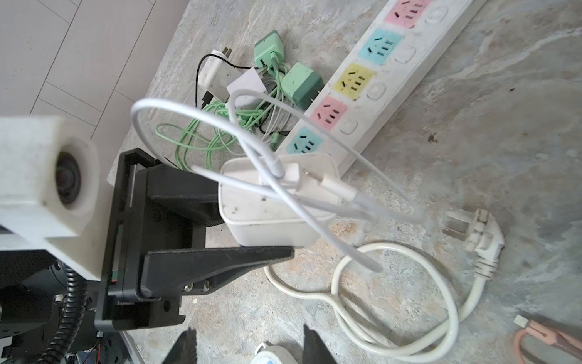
### the point at (332, 21) vs the point at (376, 113), which is further away
Return JSON.
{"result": "point at (332, 21)"}

### Am I right that the point at (512, 46) is closer to the camera than the point at (262, 112), or not? Return JSON.
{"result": true}

### Estimate the real-world distance between the point at (376, 113) and the point at (262, 112). [meters] Roughly is fine. Return JSON.
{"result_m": 0.15}

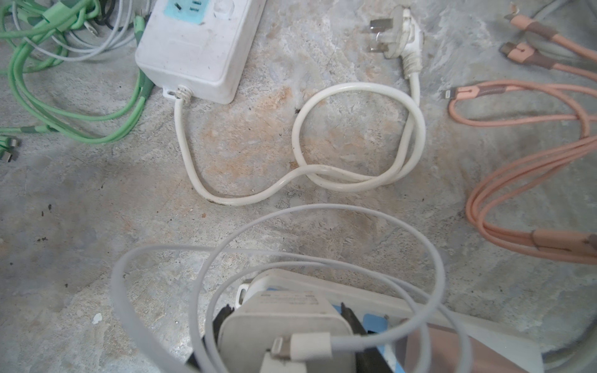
### Estimate the real-world distance between the point at (238, 305) and the point at (480, 255). [meters] Roughly is fine. Return JSON.
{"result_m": 0.19}

